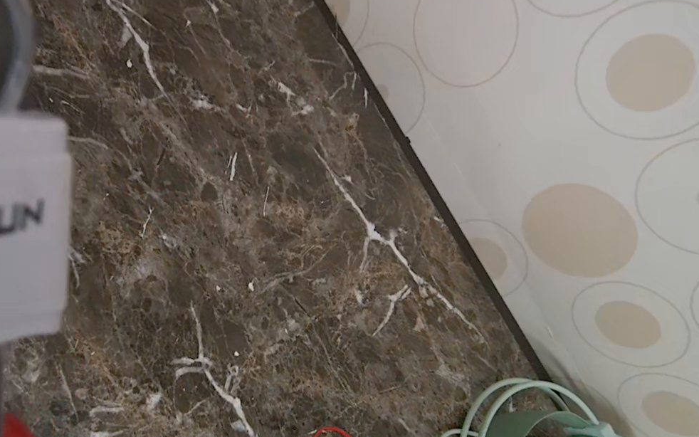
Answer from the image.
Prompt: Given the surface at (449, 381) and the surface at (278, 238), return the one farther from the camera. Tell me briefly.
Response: The surface at (449, 381) is deeper.

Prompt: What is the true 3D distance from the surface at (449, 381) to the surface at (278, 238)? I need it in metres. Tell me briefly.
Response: My estimate is 0.237 m.

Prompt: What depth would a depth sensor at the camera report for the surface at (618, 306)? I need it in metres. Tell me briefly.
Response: About 0.552 m.

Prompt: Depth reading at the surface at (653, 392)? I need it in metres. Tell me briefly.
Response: I'd say 0.576 m.

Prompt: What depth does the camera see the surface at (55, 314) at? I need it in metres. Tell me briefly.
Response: Estimated at 0.067 m.

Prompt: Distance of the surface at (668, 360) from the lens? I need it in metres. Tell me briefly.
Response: It's 0.546 m away.

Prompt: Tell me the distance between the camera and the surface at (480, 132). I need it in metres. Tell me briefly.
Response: Its depth is about 0.549 m.

